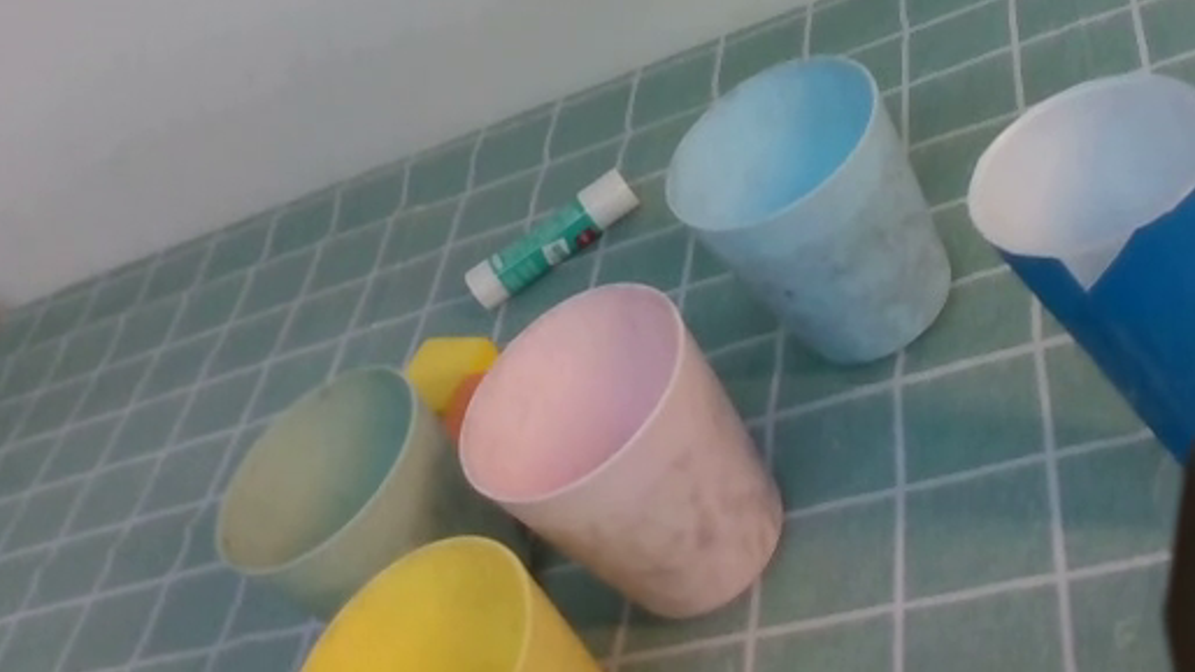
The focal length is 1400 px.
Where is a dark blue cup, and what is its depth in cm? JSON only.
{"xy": [1145, 261], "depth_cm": 29.9}
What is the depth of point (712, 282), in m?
0.574
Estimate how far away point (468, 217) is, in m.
0.715
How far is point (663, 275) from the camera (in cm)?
59.6
